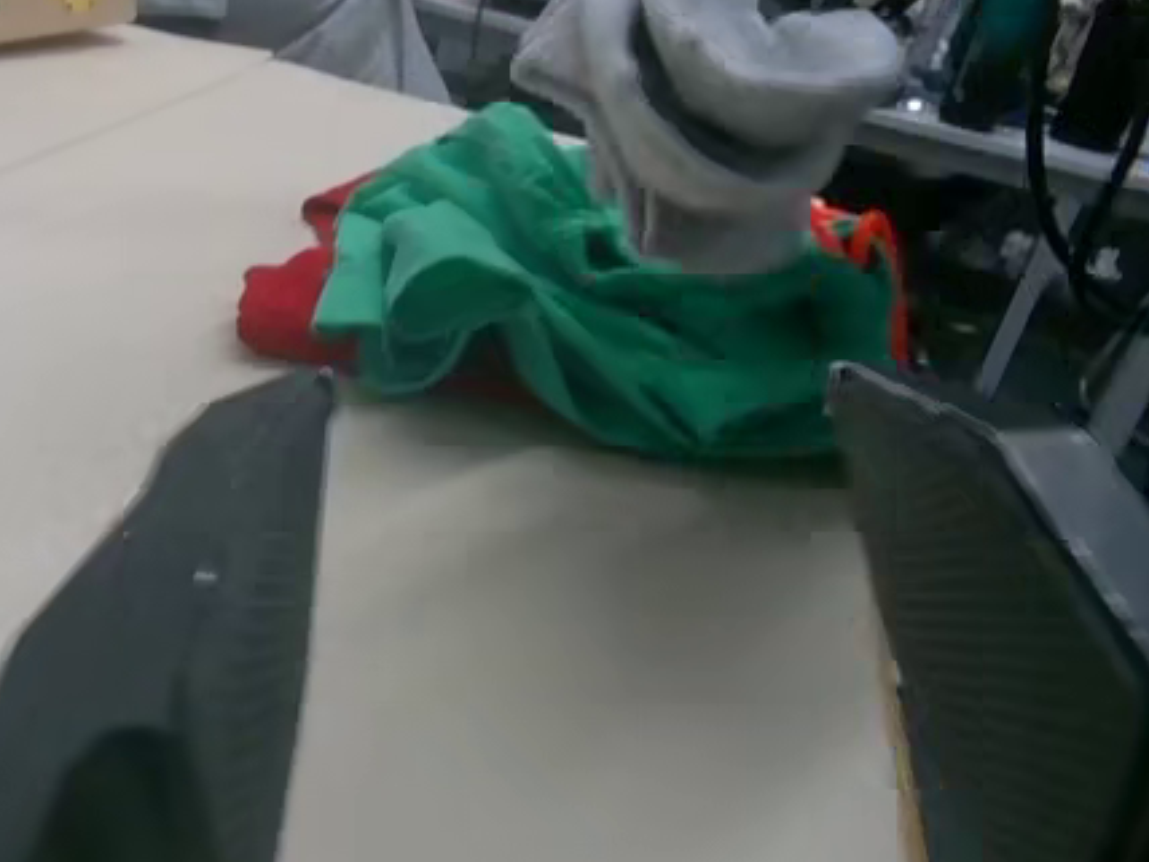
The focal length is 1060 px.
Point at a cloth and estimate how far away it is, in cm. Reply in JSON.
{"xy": [481, 237], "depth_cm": 34.8}
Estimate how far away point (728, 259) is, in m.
0.280
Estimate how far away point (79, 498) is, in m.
0.283
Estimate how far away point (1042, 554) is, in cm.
6.4
